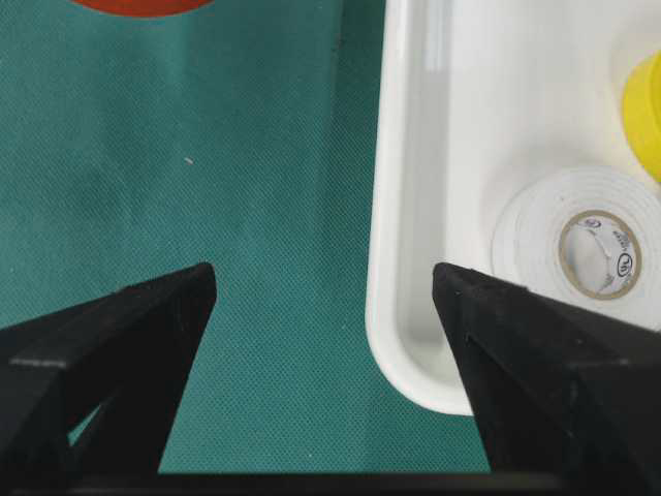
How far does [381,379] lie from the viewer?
0.27m

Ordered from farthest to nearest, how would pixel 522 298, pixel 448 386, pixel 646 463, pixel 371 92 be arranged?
pixel 371 92 > pixel 448 386 > pixel 522 298 > pixel 646 463

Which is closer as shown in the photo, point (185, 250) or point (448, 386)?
point (448, 386)

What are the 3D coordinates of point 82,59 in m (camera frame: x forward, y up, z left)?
(0.271, 0.081, 0.099)

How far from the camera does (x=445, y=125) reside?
0.29m

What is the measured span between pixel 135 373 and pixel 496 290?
2.59 inches

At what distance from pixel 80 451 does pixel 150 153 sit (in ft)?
0.56

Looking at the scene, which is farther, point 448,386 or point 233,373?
point 233,373

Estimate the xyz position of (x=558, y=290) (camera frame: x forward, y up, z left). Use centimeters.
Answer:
(26.6, -1.2, -9.2)

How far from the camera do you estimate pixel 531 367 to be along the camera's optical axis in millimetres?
100

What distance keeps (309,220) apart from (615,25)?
178 millimetres

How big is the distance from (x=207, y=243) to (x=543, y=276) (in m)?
0.13

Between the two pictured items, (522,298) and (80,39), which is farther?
(80,39)

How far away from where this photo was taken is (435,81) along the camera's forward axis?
29.5 cm

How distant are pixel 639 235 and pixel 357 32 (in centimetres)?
14.7

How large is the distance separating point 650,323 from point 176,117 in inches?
8.19

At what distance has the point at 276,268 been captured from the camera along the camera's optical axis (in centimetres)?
26.8

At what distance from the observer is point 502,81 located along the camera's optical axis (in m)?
0.30

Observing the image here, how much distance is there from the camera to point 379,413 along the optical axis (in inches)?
10.36

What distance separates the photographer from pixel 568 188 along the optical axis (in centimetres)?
27.5

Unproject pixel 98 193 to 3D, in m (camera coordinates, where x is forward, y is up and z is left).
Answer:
(0.261, 0.026, 0.088)

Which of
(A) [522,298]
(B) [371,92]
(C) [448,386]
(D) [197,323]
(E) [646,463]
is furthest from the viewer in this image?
(B) [371,92]

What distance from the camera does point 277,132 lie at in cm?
28.0
